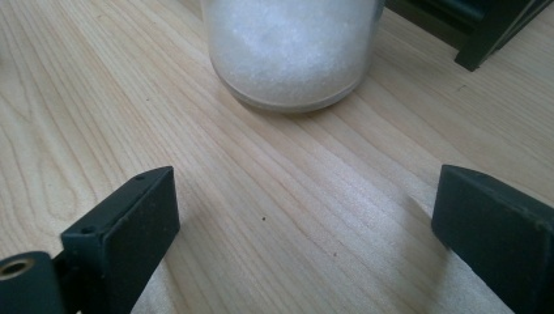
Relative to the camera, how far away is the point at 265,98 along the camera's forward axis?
13.1cm

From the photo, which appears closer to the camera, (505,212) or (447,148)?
(505,212)

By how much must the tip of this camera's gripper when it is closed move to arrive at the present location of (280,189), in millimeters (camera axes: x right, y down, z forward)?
(-7, 7, 14)

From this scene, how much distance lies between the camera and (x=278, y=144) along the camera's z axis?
138 mm

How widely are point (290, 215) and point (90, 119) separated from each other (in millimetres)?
113

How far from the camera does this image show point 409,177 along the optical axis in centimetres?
12.8

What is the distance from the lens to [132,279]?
6.6cm

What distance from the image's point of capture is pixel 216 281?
108 mm

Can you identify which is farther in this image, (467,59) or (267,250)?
(467,59)

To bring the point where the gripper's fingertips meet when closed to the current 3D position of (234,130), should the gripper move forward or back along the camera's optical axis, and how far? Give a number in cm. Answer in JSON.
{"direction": "forward", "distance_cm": 2.9}

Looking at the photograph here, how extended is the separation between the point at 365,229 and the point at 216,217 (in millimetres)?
62

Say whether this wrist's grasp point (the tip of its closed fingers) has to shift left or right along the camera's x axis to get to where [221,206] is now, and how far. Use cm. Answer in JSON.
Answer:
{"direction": "left", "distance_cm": 3.3}

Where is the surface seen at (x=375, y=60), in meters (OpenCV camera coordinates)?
(0.057, -0.056, 0.165)

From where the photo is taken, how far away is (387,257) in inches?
4.39

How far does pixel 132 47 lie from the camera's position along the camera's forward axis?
172 mm

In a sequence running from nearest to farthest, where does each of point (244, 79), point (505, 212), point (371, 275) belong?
point (505, 212) < point (371, 275) < point (244, 79)

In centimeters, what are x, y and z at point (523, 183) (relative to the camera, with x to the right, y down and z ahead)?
(11.0, 1.2, 12.6)

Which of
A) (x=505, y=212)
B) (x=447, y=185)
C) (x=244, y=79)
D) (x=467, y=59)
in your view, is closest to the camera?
(x=505, y=212)

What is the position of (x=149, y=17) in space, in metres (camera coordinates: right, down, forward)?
(-0.083, -0.092, 0.185)

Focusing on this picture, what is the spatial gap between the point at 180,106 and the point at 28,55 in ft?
0.346

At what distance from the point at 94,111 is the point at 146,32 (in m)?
0.064

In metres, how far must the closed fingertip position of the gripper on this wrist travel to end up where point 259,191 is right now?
0.023

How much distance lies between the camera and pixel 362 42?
0.402 feet

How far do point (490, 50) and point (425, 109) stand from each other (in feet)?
0.151

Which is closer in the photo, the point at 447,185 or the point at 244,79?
the point at 447,185

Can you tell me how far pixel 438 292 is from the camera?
105 mm

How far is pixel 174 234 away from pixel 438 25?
0.182 metres
